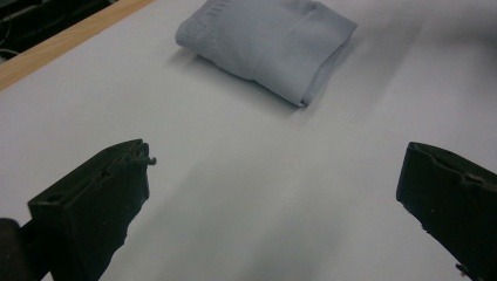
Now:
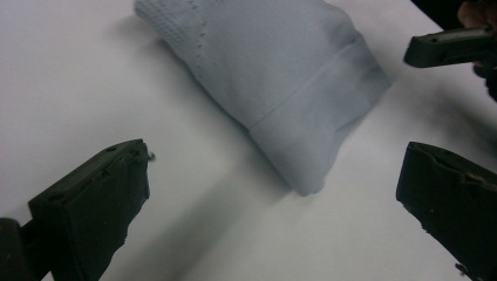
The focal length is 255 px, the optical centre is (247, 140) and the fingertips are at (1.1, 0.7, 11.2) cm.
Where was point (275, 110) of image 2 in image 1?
[263, 57]
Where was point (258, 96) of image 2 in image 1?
[251, 54]
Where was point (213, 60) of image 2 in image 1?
[222, 47]
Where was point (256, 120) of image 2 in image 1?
[254, 68]
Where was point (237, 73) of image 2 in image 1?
[236, 48]
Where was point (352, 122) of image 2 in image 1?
[332, 56]
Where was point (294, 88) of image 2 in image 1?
[272, 43]
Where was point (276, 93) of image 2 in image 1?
[260, 49]
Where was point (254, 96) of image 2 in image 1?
[249, 55]
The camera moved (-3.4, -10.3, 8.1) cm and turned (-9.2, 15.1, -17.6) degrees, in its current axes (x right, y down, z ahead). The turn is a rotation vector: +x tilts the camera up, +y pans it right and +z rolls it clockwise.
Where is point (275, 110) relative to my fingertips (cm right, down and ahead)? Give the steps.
In image 1: (263, 57)
Lens distortion: small
With the camera's turn undone = (263, 57) rotated by (9.2, -15.1, 17.6) degrees = (228, 8)
Disparity in y = 8 - 110 = -102 px
Pixels from centre = 8 - 140 = -132 px
Depth = (focal length * move down - pixels from centre * move ahead) / disparity = (255 * (-10.3) - (-132) * 8.1) / (-102) = (-2626.5 - (-1069.2)) / (-102) = -1557.3 / (-102) = 15.3 cm
Right of the camera = (x - centre x) * depth / focal length = (275 - 247) * 15.3 / 255 = 1.7 cm
Down from the camera = (y - centre y) * depth / focal length = (110 - 140) * 15.3 / 255 = -1.8 cm
From the fingertips = (right, down, depth) - fingertips = (1.7, -1.8, 15.3) - (1.1, 0.7, 11.2) = (0.6, -2.5, 4.1) cm
Between the fingers? no
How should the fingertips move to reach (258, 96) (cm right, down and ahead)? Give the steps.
In image 1: (251, 54)
Lens distortion: small
With the camera's turn undone = (251, 54) rotated by (9.2, -15.1, 17.6) degrees = (217, -1)
Disparity in y = -1 - 96 = -97 px
Pixels from centre = -1 - 140 = -141 px
Depth = (focal length * move down - pixels from centre * move ahead) / disparity = (255 * (-10.3) - (-141) * 8.1) / (-97) = (-2626.5 - (-1142.1)) / (-97) = -1484.4 / (-97) = 15.3 cm
Right of the camera = (x - centre x) * depth / focal length = (258 - 247) * 15.3 / 255 = 0.7 cm
Down from the camera = (y - centre y) * depth / focal length = (96 - 140) * 15.3 / 255 = -2.6 cm
From the fingertips = (right, down, depth) - fingertips = (0.7, -2.6, 15.3) - (1.1, 0.7, 11.2) = (-0.4, -3.3, 4.1) cm
Between the fingers? no
